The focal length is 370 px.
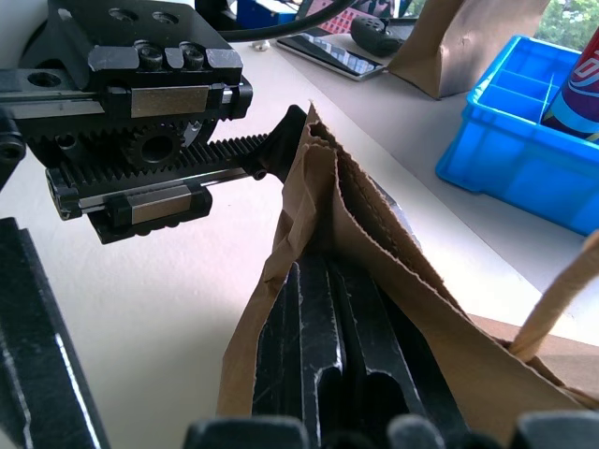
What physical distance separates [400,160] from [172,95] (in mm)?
318

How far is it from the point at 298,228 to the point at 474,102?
0.295 meters

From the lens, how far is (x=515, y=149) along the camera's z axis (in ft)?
1.069

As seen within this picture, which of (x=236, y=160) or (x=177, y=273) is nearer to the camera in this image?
(x=236, y=160)

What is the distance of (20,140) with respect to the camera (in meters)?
0.084

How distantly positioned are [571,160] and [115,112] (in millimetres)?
352

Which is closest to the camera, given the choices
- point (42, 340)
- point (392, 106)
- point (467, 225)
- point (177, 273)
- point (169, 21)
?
point (42, 340)

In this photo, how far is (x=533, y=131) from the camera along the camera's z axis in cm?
31.0

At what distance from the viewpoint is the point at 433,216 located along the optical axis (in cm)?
32.8

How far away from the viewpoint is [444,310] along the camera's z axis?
0.070 m

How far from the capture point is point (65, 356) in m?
0.067

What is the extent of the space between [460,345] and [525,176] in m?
0.324

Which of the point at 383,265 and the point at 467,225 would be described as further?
the point at 467,225

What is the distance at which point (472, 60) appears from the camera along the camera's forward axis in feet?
1.674

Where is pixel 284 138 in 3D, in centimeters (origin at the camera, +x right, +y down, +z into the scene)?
(-0.3, -2.8, 12.1)

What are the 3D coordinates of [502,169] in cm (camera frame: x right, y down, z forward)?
(19.4, -5.1, 34.2)

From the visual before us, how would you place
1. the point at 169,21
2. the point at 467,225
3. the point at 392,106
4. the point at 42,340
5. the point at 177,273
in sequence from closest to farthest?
1. the point at 42,340
2. the point at 169,21
3. the point at 177,273
4. the point at 467,225
5. the point at 392,106

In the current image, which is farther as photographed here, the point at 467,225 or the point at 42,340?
the point at 467,225

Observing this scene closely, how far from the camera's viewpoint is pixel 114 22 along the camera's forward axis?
100mm

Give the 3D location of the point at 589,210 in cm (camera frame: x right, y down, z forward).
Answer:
(26.2, -1.2, 32.5)

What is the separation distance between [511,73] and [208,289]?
0.459 meters

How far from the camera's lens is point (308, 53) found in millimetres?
531

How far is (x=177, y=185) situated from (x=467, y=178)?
320 millimetres
